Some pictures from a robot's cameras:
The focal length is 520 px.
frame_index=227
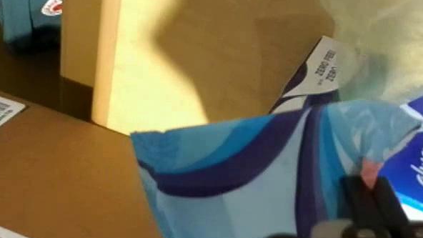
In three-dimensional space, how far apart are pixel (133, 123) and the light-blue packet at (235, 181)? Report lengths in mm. 316
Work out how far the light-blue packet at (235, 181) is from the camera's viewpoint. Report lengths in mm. 177
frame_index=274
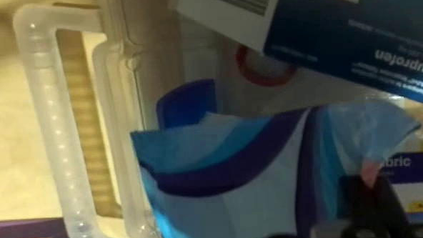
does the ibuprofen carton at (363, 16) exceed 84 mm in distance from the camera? Yes.
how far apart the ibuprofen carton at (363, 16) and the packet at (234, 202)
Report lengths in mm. 88
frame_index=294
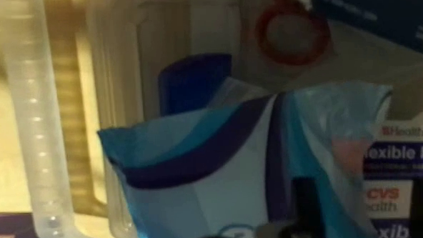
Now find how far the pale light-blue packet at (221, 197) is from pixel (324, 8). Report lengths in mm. 75
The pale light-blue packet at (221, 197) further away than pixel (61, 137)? No.
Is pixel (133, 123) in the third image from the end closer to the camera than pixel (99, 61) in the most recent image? No.
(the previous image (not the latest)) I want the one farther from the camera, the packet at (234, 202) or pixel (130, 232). pixel (130, 232)
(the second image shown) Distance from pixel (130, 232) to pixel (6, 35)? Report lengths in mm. 132
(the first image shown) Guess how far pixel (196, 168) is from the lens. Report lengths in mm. 183
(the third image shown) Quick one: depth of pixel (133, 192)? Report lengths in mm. 199
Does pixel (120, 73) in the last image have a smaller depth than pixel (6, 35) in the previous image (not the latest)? Yes.
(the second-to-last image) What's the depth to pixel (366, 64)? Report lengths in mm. 206
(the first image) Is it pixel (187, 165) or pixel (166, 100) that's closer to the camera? pixel (187, 165)
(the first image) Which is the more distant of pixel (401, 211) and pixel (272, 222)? pixel (272, 222)
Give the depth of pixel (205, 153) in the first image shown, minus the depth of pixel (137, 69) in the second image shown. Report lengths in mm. -65
